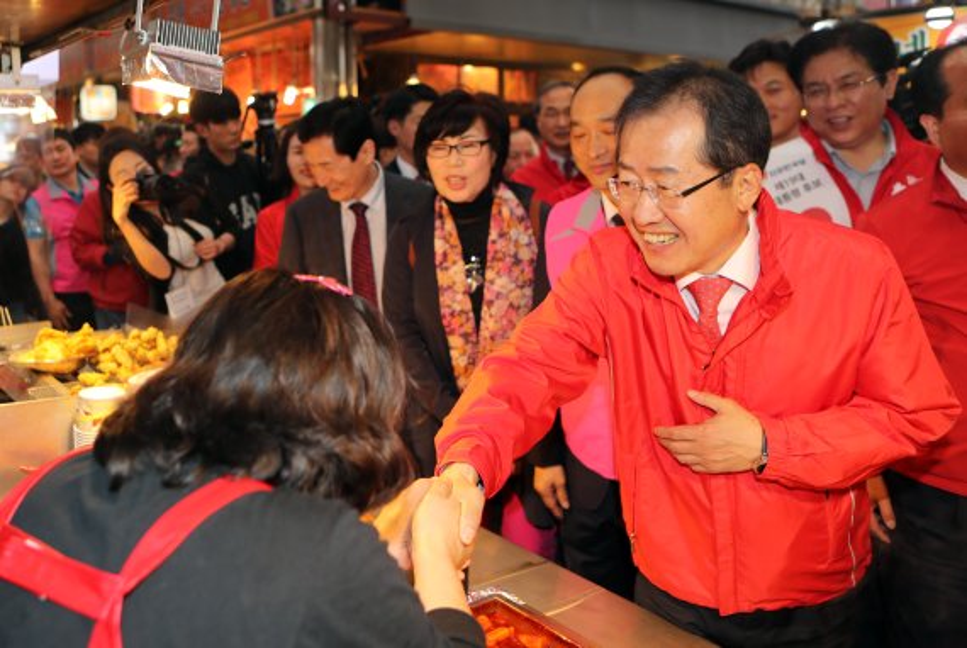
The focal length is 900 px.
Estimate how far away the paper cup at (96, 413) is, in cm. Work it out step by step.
Endpoints: (120, 384), (73, 448)
Physical size: about 18.6 cm
Size in the image = sqrt((120 - 73)^2 + (448 - 384)^2) = 79 px
Distance = focal length * physical size / size in the image = 900 * 18.6 / 79 = 211.9 cm
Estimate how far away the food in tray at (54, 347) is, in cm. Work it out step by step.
Endpoints: (14, 353), (96, 349)
Physical size: about 25.9 cm
Size in the image = sqrt((96 - 14)^2 + (353 - 349)^2) = 82 px
Distance = focal length * physical size / size in the image = 900 * 25.9 / 82 = 284.3 cm
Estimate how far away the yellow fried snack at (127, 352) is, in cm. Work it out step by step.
Endpoints: (77, 380), (177, 337)
Physical size: about 33.8 cm
Size in the image = sqrt((177 - 77)^2 + (380 - 337)^2) = 109 px
Distance = focal length * physical size / size in the image = 900 * 33.8 / 109 = 279.1 cm
